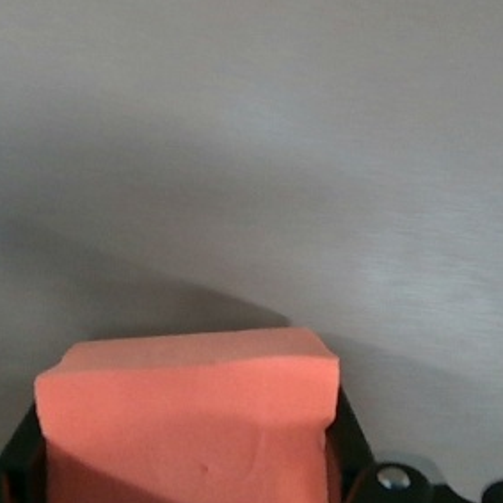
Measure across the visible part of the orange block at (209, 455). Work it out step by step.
Physical span: about 5.3 cm
Opposite edges: (48, 455), (324, 455)
Span in the image = 324 - 48 = 276 px
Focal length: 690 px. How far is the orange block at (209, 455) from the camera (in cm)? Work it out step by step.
Depth = focal length * physical span / span in the image = 690 * 5.3 / 276 = 13.2 cm
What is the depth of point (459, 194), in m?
0.202
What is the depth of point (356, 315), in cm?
19.9
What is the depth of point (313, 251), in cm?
20.1
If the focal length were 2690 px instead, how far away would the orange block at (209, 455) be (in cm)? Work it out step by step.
Depth = focal length * physical span / span in the image = 2690 * 5.3 / 276 = 51.7 cm
